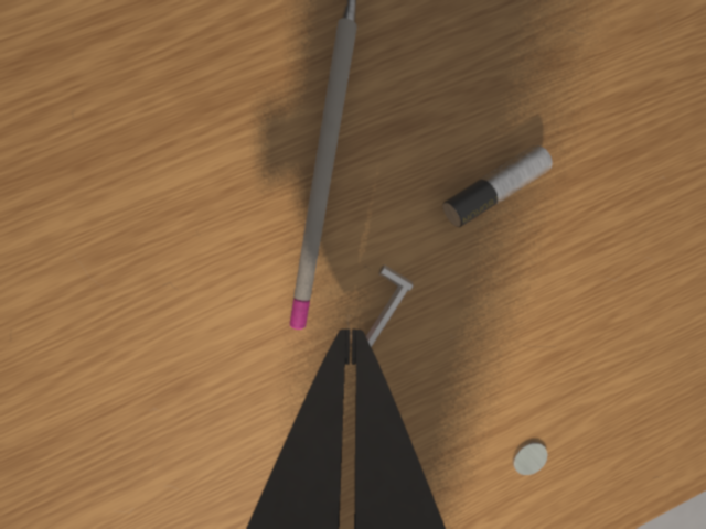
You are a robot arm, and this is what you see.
**Question:** How far does the camera sit from the hex key? Measure in cm.
**Answer:** The depth is 14.8 centimeters.

**Question:** The coin - right of the hand or not? (yes/no)
**Answer:** yes

**Question:** What's the lateral misalignment of the hex key relative to the jaws? Measure in cm.
**Answer:** From here, 2.0 centimeters right.

**Question:** Left or right of the claw is the pen?
**Answer:** Hmm, left.

**Question:** if the hand moves 7 centimeters straight ahead, does it still fall short of the pen
(yes/no)
**Answer:** no

**Question:** Fingers closer to pixel column 634, row 22 or the battery?
**Answer:** The battery is closer.

**Question:** how much further forward from fingertips to pixel column 458, row 67
Measure in cm.
**Answer:** Pixel column 458, row 67 is 7.5 centimeters ahead.

**Question:** Tell me the sideways distance I'd have to cover to line up with pixel column 185, row 205. Measure in cm.
**Answer:** Approximately 7.1 centimeters left.

